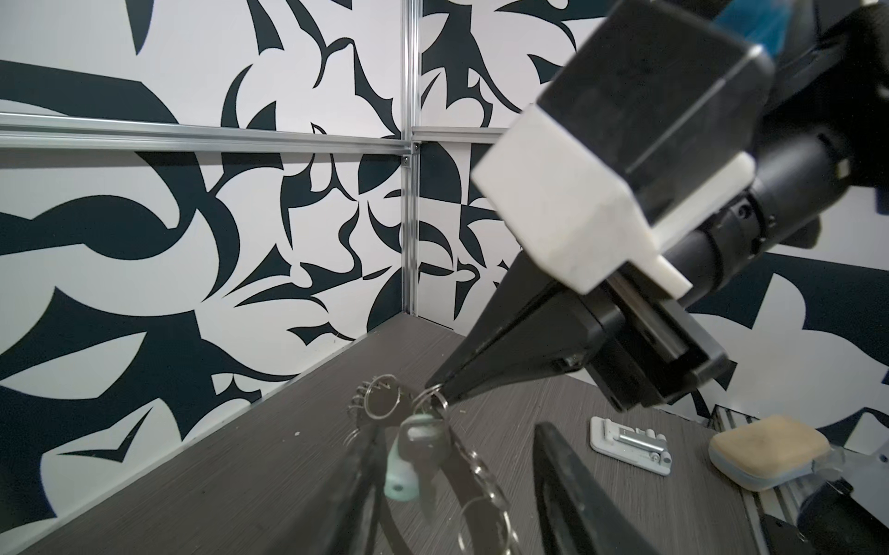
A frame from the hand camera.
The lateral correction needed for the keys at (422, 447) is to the left.
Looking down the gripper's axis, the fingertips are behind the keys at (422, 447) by 3.2 cm.
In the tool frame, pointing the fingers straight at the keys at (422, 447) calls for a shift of 1.4 cm left and 4.7 cm down.
